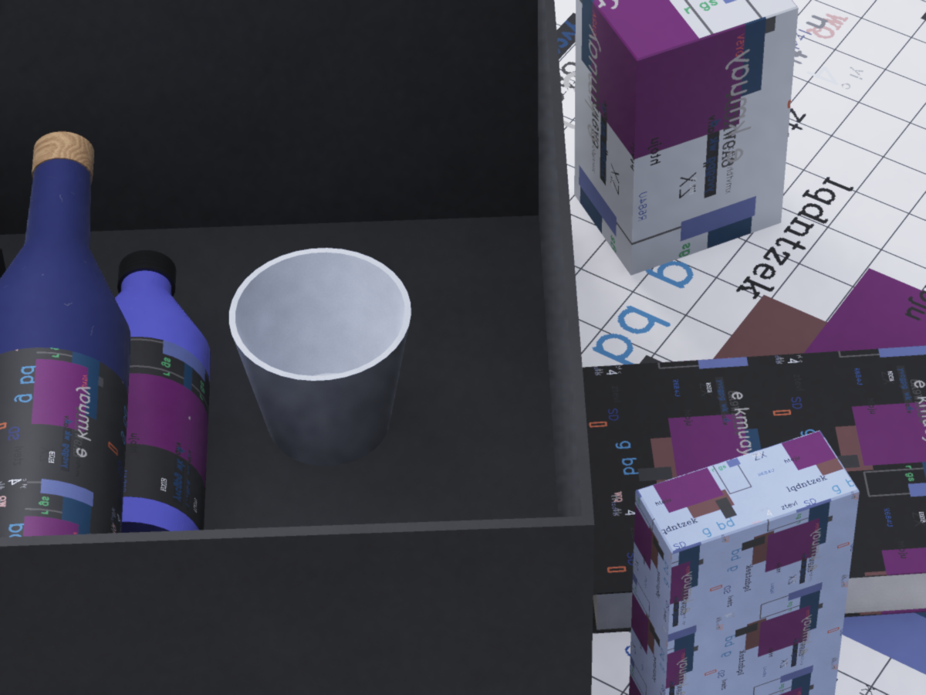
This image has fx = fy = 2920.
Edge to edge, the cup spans 0.08 meters.
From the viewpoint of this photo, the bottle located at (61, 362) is 1.34 meters away.
